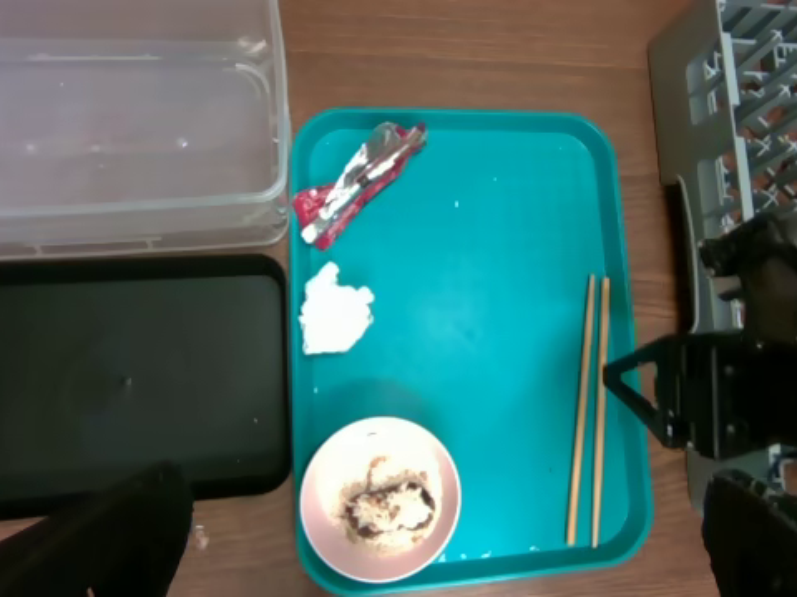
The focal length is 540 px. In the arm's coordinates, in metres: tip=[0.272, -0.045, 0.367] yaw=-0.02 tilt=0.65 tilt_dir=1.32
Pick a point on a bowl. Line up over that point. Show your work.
Bowl: at (379, 496)
Where the gripper would land: (372, 418)
Offset right in the picture ≈ 0.008 m
Offset up in the picture ≈ -0.061 m
Picture right, in the arm's axes = (cos(yaw), sin(yaw)) = (cos(-0.02), sin(-0.02)) = (1.000, -0.020)
Picture up, in the arm's axes = (-sin(yaw), cos(yaw)) = (0.020, 1.000)
Move = offset right × picture right + offset up × picture up = 0.008 × (1.000, -0.020) + (-0.061) × (0.020, 1.000) = (0.007, -0.061) m
Target = tip + move = (0.272, -0.045) + (0.007, -0.061) = (0.279, -0.106) m
Length of the move = √(0.007² + (-0.061)²) = 0.061 m
Lined up already (within 0.02 m)? 0.061 ≥ 0.02, so no
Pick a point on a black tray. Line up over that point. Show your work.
Black tray: at (100, 390)
Where the gripper would land: (372, 418)
Offset right in the picture ≈ -0.215 m
Offset up in the picture ≈ 0.018 m
Picture right, in the arm's axes = (cos(yaw), sin(yaw)) = (cos(-0.02), sin(-0.02)) = (1.000, -0.020)
Picture up, in the arm's axes = (-sin(yaw), cos(yaw)) = (0.020, 1.000)
Move = offset right × picture right + offset up × picture up = -0.215 × (1.000, -0.020) + 0.018 × (0.020, 1.000) = (-0.215, 0.022) m
Target = tip + move = (0.272, -0.045) + (-0.215, 0.022) = (0.057, -0.023) m
Length of the move = √((-0.215)² + 0.022²) = 0.216 m
Lined up already (within 0.02 m)? 0.216 ≥ 0.02, so no
